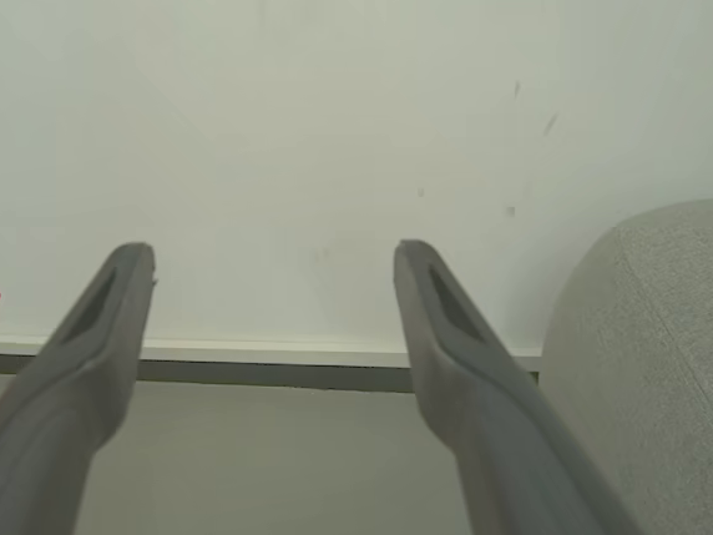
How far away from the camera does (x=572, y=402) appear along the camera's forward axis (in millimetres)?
445

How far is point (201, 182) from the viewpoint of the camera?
25.36 inches

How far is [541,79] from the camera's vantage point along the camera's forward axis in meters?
0.56

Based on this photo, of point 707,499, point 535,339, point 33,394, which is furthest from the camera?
point 535,339

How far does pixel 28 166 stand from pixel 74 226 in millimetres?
85

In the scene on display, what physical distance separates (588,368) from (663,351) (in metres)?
0.07

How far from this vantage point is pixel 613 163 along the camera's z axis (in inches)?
23.32

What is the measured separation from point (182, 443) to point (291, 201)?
328 mm

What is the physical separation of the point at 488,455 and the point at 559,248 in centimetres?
60.3

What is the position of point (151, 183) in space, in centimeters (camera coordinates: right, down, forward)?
(-22.8, -9.4, 65.1)

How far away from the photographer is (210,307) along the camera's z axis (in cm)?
73.3

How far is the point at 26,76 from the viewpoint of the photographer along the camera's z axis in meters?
0.60

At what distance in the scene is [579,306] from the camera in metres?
0.47

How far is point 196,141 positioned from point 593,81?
38.8 centimetres

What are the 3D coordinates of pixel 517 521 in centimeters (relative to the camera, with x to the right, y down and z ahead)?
(1.7, 2.7, 6.7)

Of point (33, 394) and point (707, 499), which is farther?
point (707, 499)

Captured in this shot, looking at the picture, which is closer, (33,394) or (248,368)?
(33,394)

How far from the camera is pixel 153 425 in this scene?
2.453 feet

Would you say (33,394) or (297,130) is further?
(297,130)

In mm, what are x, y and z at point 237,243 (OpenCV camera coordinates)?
(-136, -28, 680)

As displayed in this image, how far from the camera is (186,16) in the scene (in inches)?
21.84

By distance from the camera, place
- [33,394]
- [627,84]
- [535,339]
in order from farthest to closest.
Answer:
[535,339], [627,84], [33,394]

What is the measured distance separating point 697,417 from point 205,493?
1.682 ft
